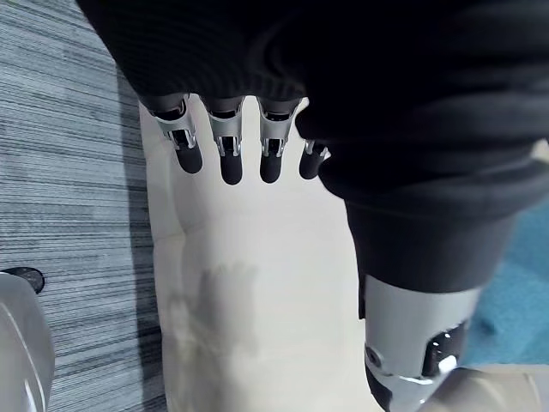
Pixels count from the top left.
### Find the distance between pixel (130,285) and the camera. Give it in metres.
About 0.610 m

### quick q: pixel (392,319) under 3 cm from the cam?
No

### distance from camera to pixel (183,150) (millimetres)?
About 149 mm

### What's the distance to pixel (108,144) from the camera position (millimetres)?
About 608 mm

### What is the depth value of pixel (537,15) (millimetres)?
About 37 mm

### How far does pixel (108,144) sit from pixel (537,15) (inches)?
About 28.9 in

